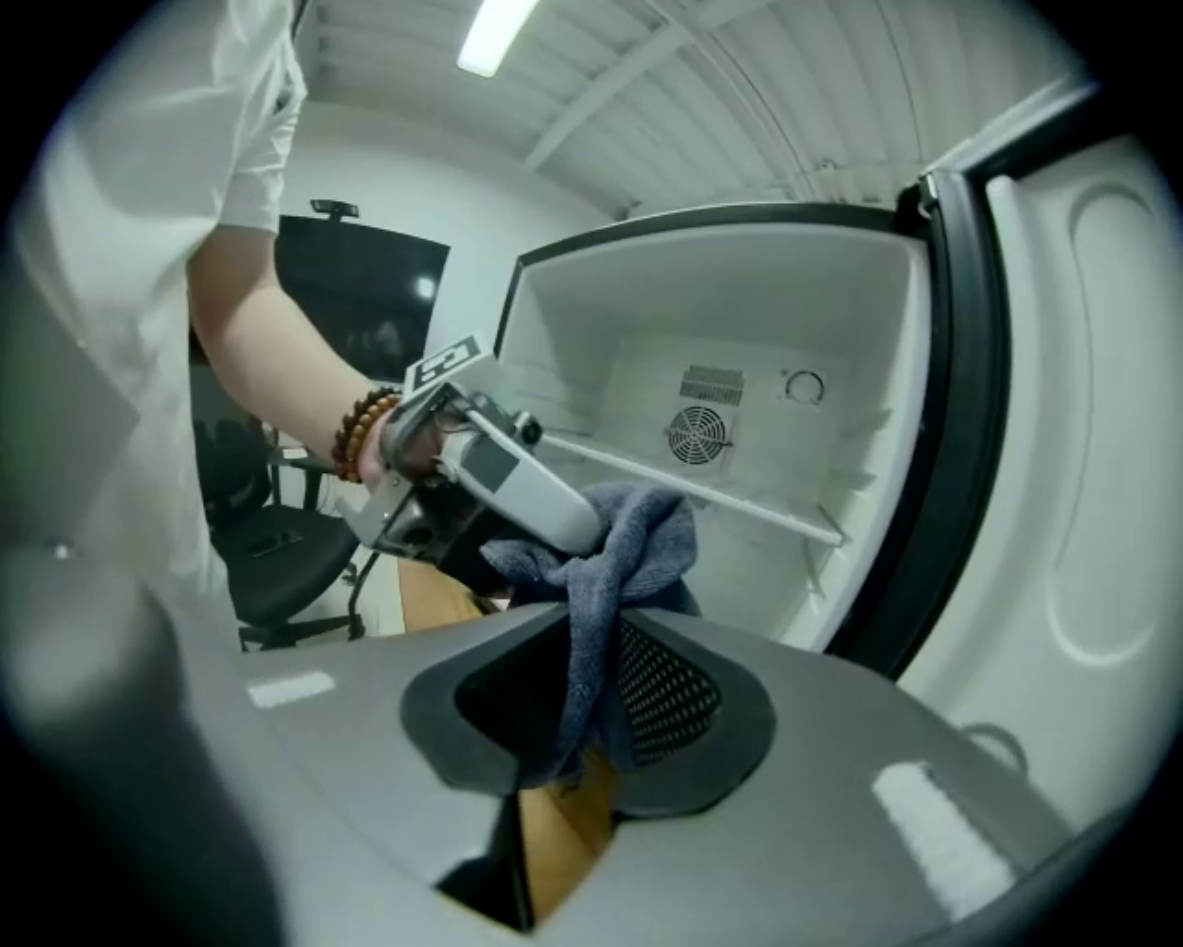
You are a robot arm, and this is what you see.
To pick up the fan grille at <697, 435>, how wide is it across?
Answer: About 8.1 centimetres, judging by the image.
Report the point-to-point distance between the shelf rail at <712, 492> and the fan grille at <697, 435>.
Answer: roughly 18.1 centimetres
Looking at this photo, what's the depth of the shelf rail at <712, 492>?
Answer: It's about 20.8 centimetres away.
